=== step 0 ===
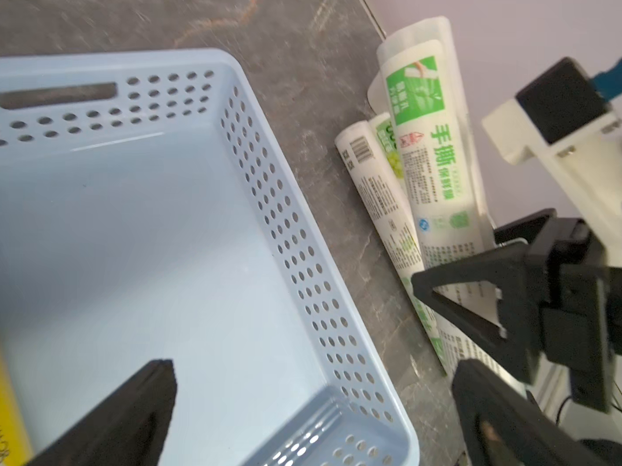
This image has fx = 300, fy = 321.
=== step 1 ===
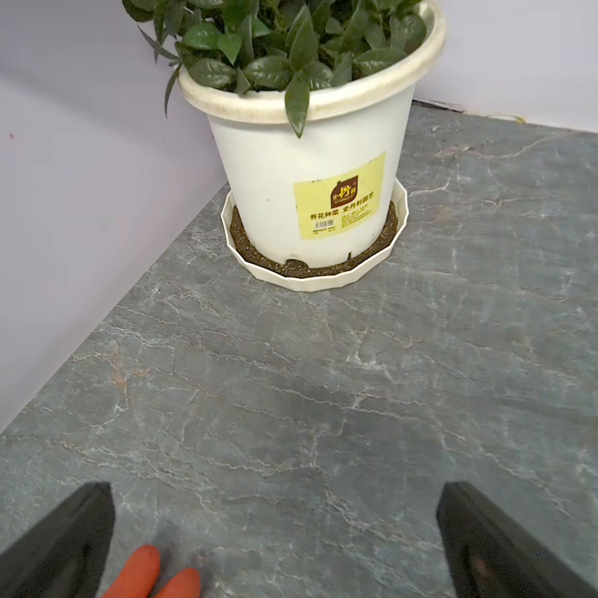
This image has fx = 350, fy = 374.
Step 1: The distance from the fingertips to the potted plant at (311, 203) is 179 mm.
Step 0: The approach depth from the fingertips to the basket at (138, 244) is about 146 mm.
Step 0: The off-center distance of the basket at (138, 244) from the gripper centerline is 141 mm left.
